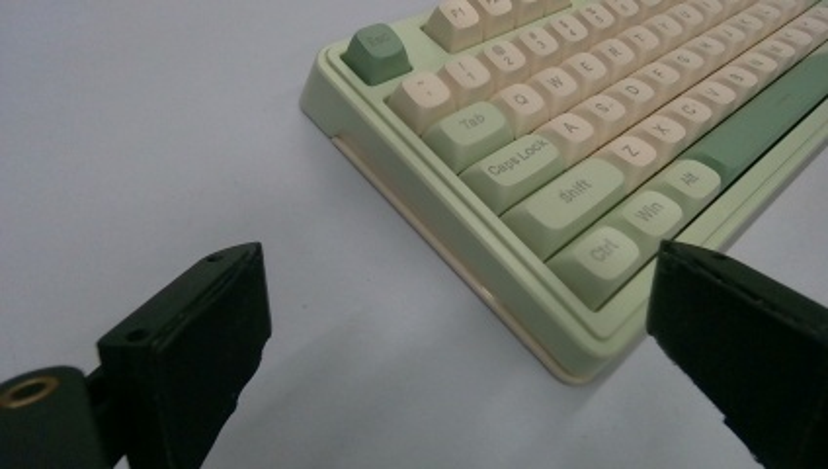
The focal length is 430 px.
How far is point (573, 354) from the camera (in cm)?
11.1
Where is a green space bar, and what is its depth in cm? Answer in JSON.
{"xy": [743, 137], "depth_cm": 15.1}
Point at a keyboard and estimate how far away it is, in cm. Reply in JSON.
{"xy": [573, 131], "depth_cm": 14.0}
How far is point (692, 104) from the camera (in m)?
0.16
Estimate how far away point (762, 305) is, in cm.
6.4
